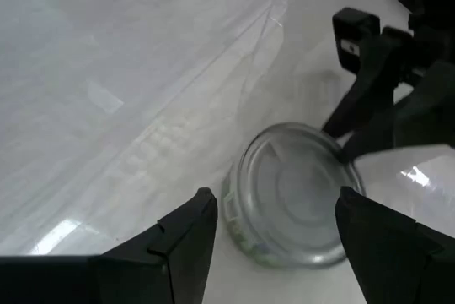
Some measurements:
**Question:** Is the can near x=287, y=176 leftward or rightward of the gripper?
**Answer:** My answer: right.

**Question:** How far away from the viewer does the can near x=287, y=176 sit?
**Answer:** Looks like 15.4 centimeters.

